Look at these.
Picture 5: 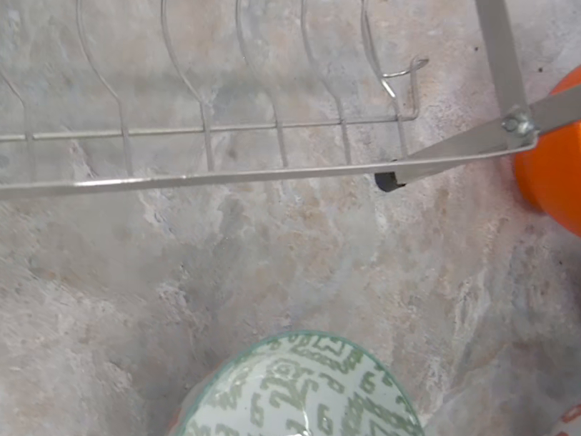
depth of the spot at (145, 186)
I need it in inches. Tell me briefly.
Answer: About 8.5 in from the camera.
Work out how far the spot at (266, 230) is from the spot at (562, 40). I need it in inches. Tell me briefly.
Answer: I get 11.6 in.
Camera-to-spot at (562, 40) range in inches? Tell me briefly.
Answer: Estimated at 16.6 in.
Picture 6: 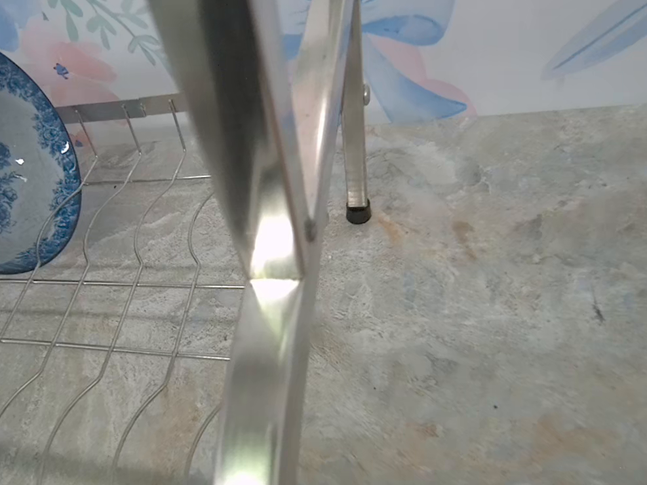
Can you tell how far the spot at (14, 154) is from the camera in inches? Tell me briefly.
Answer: Depth: 9.9 in.
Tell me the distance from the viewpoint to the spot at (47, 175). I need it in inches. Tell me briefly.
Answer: 10.3 in from the camera.
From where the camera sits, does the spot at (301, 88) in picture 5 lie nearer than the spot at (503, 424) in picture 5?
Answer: yes
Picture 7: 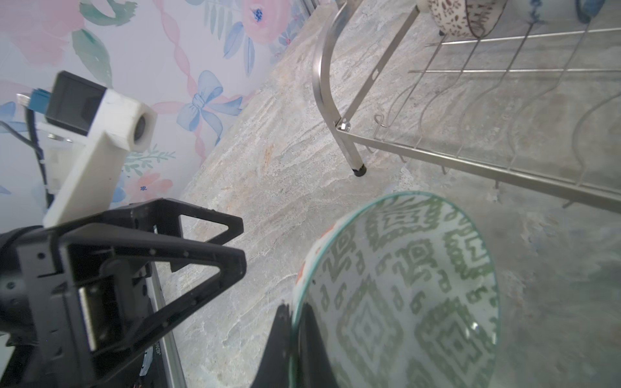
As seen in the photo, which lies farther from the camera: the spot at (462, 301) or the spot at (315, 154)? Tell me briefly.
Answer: The spot at (315, 154), it's more distant.
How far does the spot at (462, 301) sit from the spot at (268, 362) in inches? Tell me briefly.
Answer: About 5.0 in.
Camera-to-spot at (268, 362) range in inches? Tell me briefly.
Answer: It's 2.5 in away.
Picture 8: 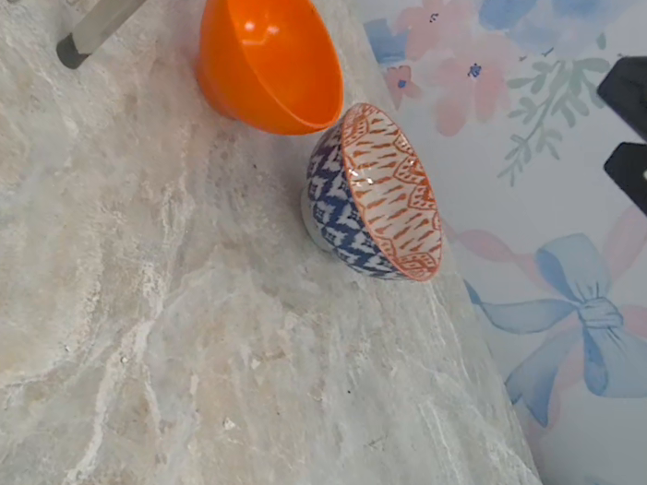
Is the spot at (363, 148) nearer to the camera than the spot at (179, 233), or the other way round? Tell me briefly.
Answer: The spot at (179, 233) is closer.
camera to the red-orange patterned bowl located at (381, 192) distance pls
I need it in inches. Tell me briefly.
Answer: Depth: 19.9 in.
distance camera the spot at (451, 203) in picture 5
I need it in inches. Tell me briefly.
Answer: I'd say 13.1 in.
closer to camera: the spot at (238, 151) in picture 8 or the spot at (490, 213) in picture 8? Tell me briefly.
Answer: That's the spot at (238, 151) in picture 8.
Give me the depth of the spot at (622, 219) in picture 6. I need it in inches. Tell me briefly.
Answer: 11.1 in, roughly.
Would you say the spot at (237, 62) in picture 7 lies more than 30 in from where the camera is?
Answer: no
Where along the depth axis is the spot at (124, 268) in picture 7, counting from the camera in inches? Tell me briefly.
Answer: The depth is 4.1 in.
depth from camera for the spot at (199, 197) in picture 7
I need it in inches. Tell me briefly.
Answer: I'd say 18.8 in.
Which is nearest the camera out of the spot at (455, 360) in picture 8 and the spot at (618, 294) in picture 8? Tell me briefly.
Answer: Looks like the spot at (455, 360) in picture 8.
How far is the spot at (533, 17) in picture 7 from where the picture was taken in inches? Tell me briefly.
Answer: The spot at (533, 17) in picture 7 sits about 6.7 in away.
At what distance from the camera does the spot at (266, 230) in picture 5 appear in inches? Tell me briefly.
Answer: The depth is 9.9 in.
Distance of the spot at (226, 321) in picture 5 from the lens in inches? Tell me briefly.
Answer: It's roughly 9.0 in from the lens.
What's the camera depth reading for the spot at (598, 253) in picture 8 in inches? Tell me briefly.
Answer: 27.0 in from the camera.
